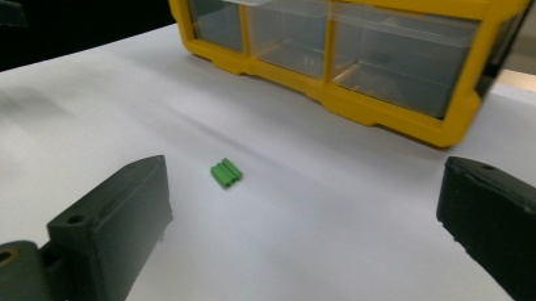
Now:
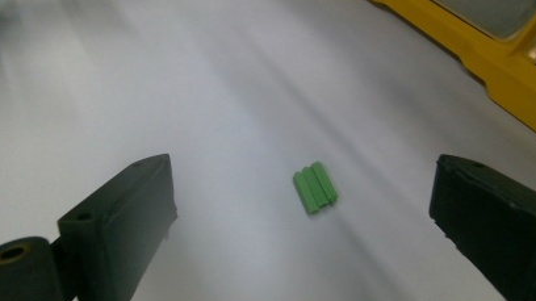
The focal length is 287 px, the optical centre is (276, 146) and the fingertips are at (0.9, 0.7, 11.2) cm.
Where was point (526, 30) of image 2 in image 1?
[324, 71]
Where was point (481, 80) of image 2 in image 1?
[319, 102]
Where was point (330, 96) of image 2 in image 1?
[230, 126]
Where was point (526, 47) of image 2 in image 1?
[329, 79]
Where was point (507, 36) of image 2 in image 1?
[321, 75]
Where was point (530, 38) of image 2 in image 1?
[329, 74]
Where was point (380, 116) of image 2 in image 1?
[264, 130]
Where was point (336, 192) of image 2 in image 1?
[241, 172]
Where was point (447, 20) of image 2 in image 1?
[290, 74]
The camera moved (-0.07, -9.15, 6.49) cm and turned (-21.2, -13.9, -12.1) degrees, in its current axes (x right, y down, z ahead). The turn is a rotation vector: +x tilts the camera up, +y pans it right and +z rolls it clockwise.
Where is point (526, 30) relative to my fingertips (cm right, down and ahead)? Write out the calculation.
Match in image 1: (324, 71)
Lens distortion: small
With the camera's turn undone = (324, 71) rotated by (21.2, 13.9, 12.1) degrees = (451, -50)
Disparity in y = -50 - 30 = -80 px
Pixels from centre = -50 - 146 = -196 px
Depth = (focal length * move down - pixels from centre * move ahead) / disparity = (287 * (-9.15) - (-196) * 6.49) / (-80) = (-2626.05 - (-1272.04)) / (-80) = -1354.01 / (-80) = 16.9 cm
Right of the camera = (x - centre x) * depth / focal length = (526 - 276) * 16.9 / 287 = 14.7 cm
Down from the camera = (y - centre y) * depth / focal length = (30 - 146) * 16.9 / 287 = -6.8 cm
From the fingertips = (right, down, depth) - fingertips = (14.7, -6.8, 16.9) - (0.9, 0.7, 11.2) = (13.8, -7.5, 5.7) cm
If I closed now, would that point be between the fingertips? no
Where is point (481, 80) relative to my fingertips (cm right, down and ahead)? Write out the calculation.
Match in image 1: (319, 102)
Lens distortion: small
With the camera's turn undone = (319, 102) rotated by (21.2, 13.9, 12.1) degrees = (430, -6)
Disparity in y = -6 - 80 = -86 px
Pixels from centre = -6 - 146 = -152 px
Depth = (focal length * move down - pixels from centre * move ahead) / disparity = (287 * (-9.15) - (-152) * 6.49) / (-86) = (-2626.05 - (-986.48)) / (-86) = -1639.57 / (-86) = 19.1 cm
Right of the camera ≈ 13.8 cm
Down from the camera ≈ -4.4 cm
From the fingertips = (right, down, depth) - fingertips = (13.8, -4.4, 19.1) - (0.9, 0.7, 11.2) = (12.9, -5.1, 7.9) cm
If I closed now, would that point be between the fingertips? no
